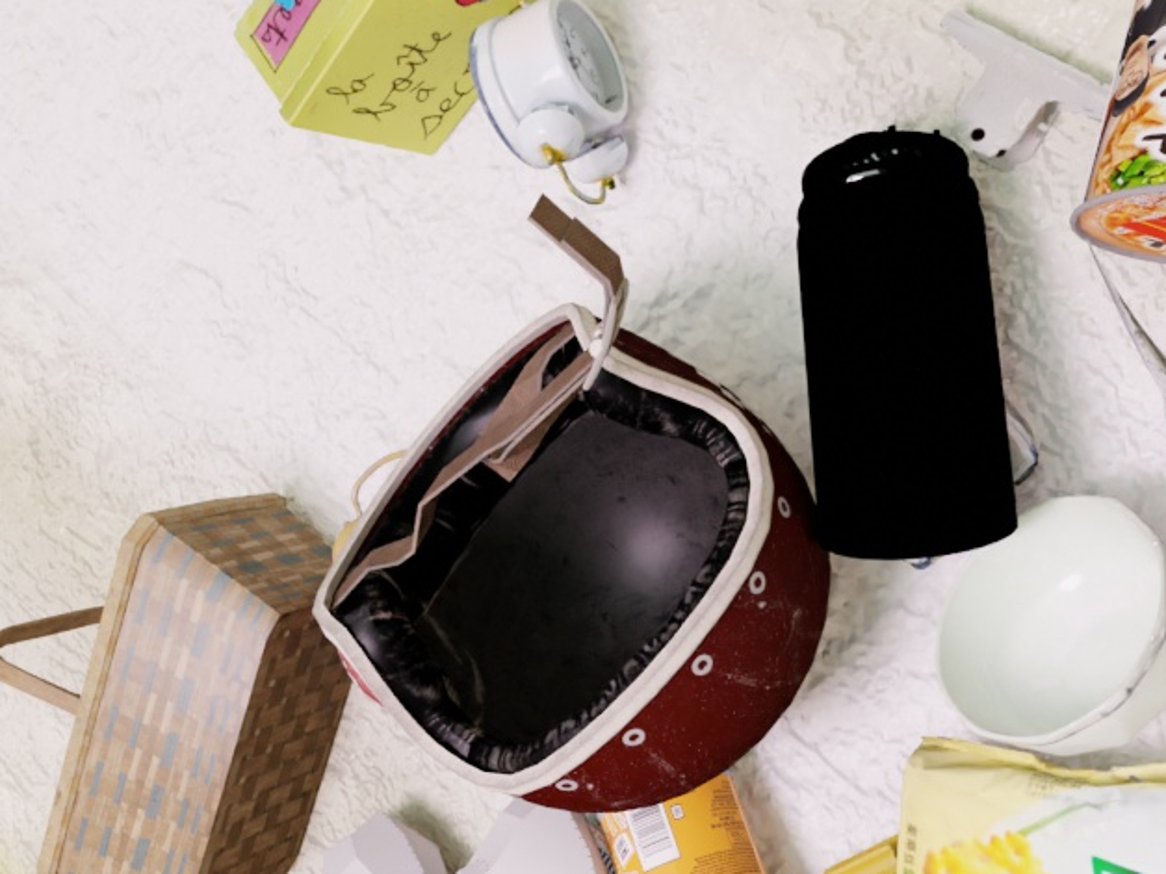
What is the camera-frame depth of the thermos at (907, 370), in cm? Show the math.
Opposite edges: (890, 129), (918, 559)
True span across the line of sight ≈ 19.6 cm
Span in the image = sqrt((918 - 890)^2 + (559 - 129)^2) = 431 px
Focal length ≈ 1700 px
Depth = focal length * true span / span in the image = 1700 * 19.6 / 431 = 77.3 cm
